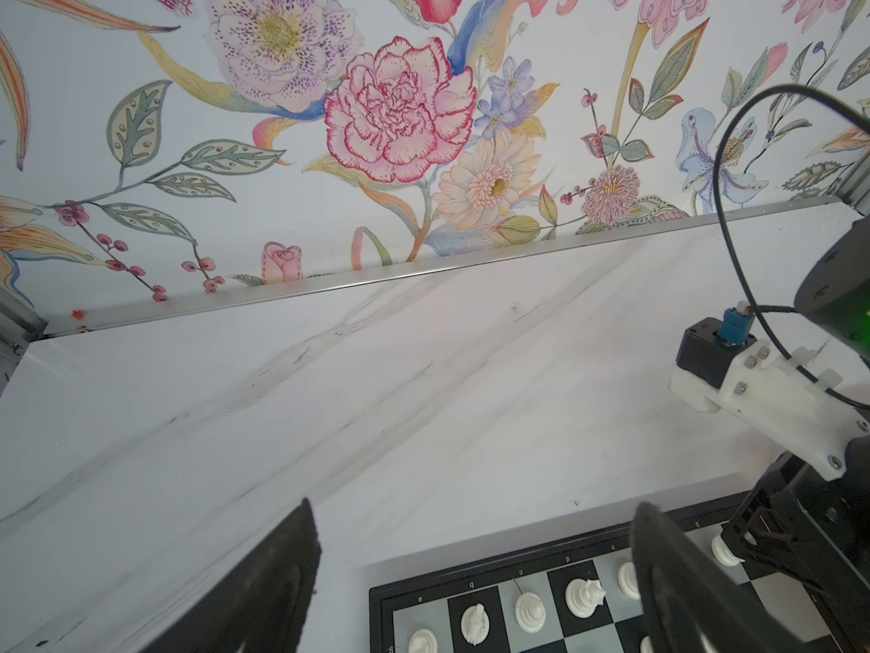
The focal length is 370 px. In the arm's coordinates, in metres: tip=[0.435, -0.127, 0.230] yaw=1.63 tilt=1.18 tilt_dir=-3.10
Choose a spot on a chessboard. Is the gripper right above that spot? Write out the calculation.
Chessboard: at (428, 602)
Spot straight below the gripper: (460, 607)
Offset right in the picture ≈ -0.022 m
Offset up in the picture ≈ 0.003 m
Picture right, in the arm's axes = (cos(yaw), sin(yaw)) = (cos(1.63), sin(1.63)) = (-0.059, 0.998)
Picture up, in the arm's axes = (-sin(yaw), cos(yaw)) = (-0.998, -0.059)
Move = offset right × picture right + offset up × picture up = -0.022 × (-0.059, 0.998) + 0.003 × (-0.998, -0.059) = (-0.002, -0.022) m
Target = tip + move = (0.435, -0.127) + (-0.002, -0.022) = (0.433, -0.149) m
Distance to move = √((-0.002)² + (-0.022)²) = 0.022 m
Lined up (within 0.02 m)? 0.022 ≥ 0.02, so no
